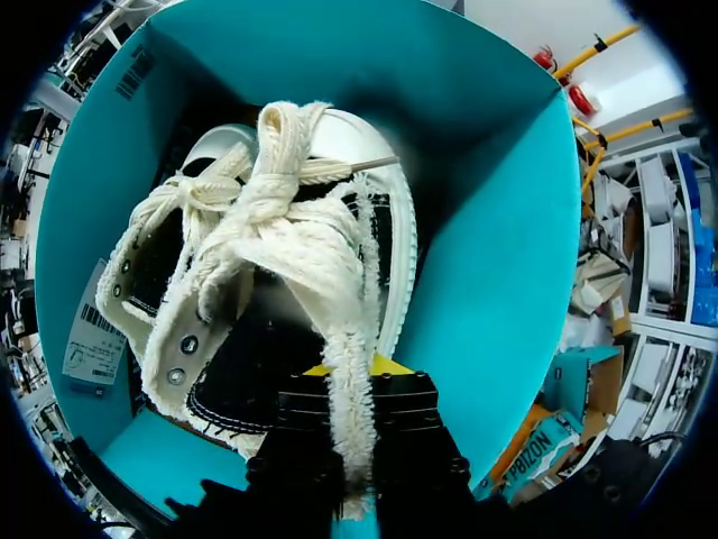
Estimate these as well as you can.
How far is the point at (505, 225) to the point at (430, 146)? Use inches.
4.8 inches

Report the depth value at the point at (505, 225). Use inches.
4.3 inches

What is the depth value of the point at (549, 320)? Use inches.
2.8 inches

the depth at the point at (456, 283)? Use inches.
5.4 inches

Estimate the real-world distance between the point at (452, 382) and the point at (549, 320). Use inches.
2.5 inches

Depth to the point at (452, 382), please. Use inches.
4.4 inches

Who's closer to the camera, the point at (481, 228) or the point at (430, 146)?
the point at (481, 228)

